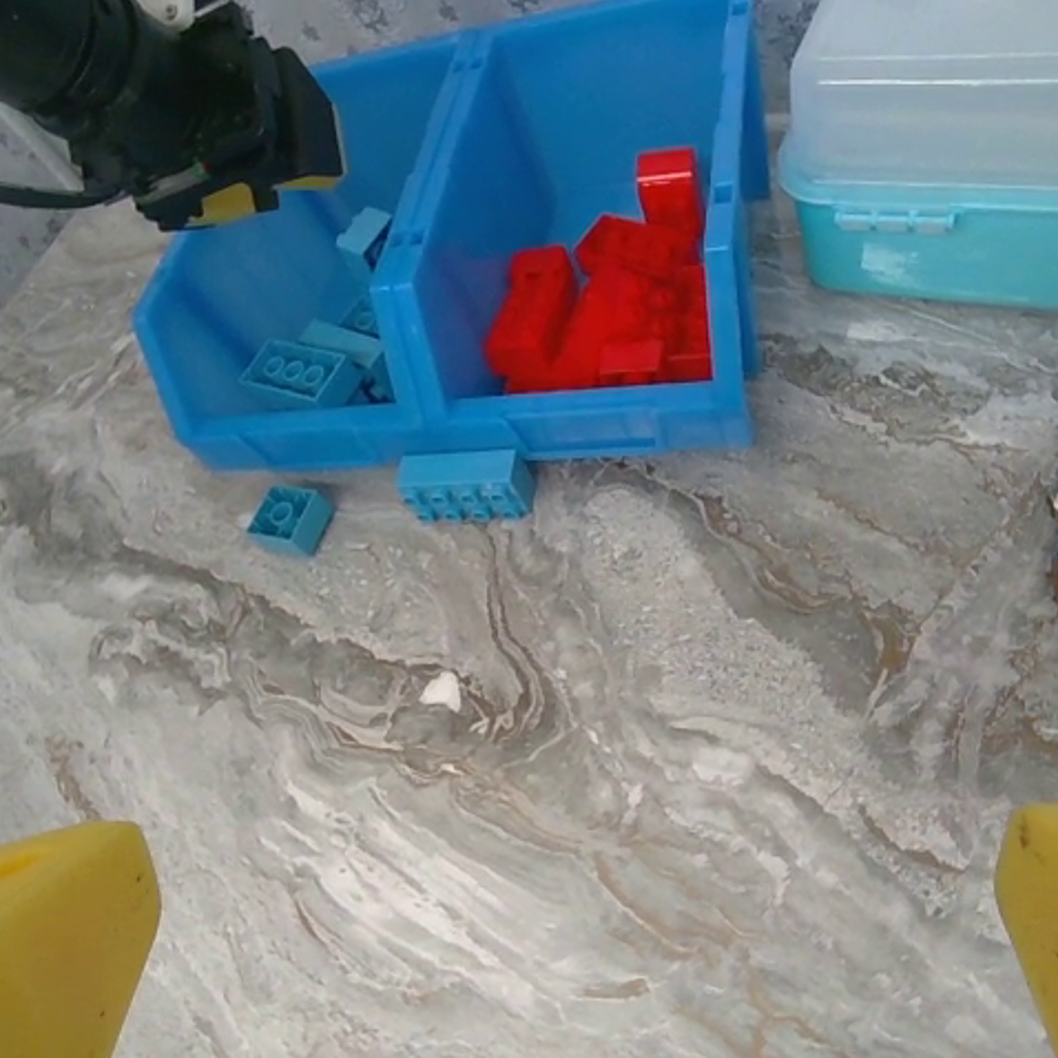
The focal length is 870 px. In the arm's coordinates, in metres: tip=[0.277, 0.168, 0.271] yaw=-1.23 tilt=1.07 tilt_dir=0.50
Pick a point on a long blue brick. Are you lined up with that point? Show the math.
Long blue brick: pixel (468, 483)
Spot straight below the gripper: (798, 1031)
Error right in the picture ≈ -0.117 m
Error up in the picture ≈ 0.236 m
Picture right, in the arm's axes = (cos(yaw), sin(yaw)) = (cos(-1.23), sin(-1.23)) = (0.334, -0.942)
Picture up, in the arm's axes = (-sin(yaw), cos(yaw)) = (0.942, 0.334)
Move = error right * picture right + error up * picture up = -0.117 * (0.334, -0.942) + 0.236 * (0.942, 0.334) = (0.183, 0.189) m
New position = tip + move = (0.277, 0.168) + (0.183, 0.189) = (0.460, 0.357) m
Distance to move = sqrt(0.183^2 + 0.189^2) = 0.263 m
Lined up (within 0.02 m)? 0.263 >= 0.02, so no
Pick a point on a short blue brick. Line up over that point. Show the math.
Short blue brick: pixel (291, 516)
Spot straight below the gripper: (798, 1031)
Error right in the picture ≈ -0.223 m
Error up in the picture ≈ 0.247 m
Picture right, in the arm's axes = (cos(yaw), sin(yaw)) = (cos(-1.23), sin(-1.23)) = (0.334, -0.942)
Picture up, in the arm's axes = (-sin(yaw), cos(yaw)) = (0.942, 0.334)
Move = error right * picture right + error up * picture up = -0.223 * (0.334, -0.942) + 0.247 * (0.942, 0.334) = (0.158, 0.293) m
New position = tip + move = (0.277, 0.168) + (0.158, 0.293) = (0.435, 0.461) m
Distance to move = sqrt(0.158^2 + 0.293^2) = 0.333 m
Lined up to begin with (within 0.02 m)? 0.333 >= 0.02, so no
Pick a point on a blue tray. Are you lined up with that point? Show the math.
Blue tray: pixel (587, 421)
Spot straight below the gripper: (798, 1031)
Error right in the picture ≈ -0.050 m
Error up in the picture ≈ 0.242 m
Picture right, in the arm's axes = (cos(yaw), sin(yaw)) = (cos(-1.23), sin(-1.23)) = (0.334, -0.942)
Picture up, in the arm's axes = (-sin(yaw), cos(yaw)) = (0.942, 0.334)
Move = error right * picture right + error up * picture up = -0.050 * (0.334, -0.942) + 0.242 * (0.942, 0.334) = (0.211, 0.128) m
New position = tip + move = (0.277, 0.168) + (0.211, 0.128) = (0.488, 0.296) m
Distance to move = sqrt(0.211^2 + 0.128^2) = 0.247 m
Lined up (within 0.02 m)? 0.247 >= 0.02, so no
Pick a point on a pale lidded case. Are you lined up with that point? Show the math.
Pale lidded case: pixel (1030, 151)
Spot straight below the gripper: (798, 1031)
Error right in the picture ≈ 0.150 m
Error up in the picture ≈ 0.296 m
Picture right, in the arm's axes = (cos(yaw), sin(yaw)) = (cos(-1.23), sin(-1.23)) = (0.334, -0.942)
Picture up, in the arm's axes = (-sin(yaw), cos(yaw)) = (0.942, 0.334)
Move = error right * picture right + error up * picture up = 0.150 * (0.334, -0.942) + 0.296 * (0.942, 0.334) = (0.329, -0.042) m
New position = tip + move = (0.277, 0.168) + (0.329, -0.042) = (0.606, 0.126) m
Distance to move = sqrt(0.329^2 + (-0.042)^2) = 0.332 m
Lined up (within 0.02 m)? 0.332 >= 0.02, so no
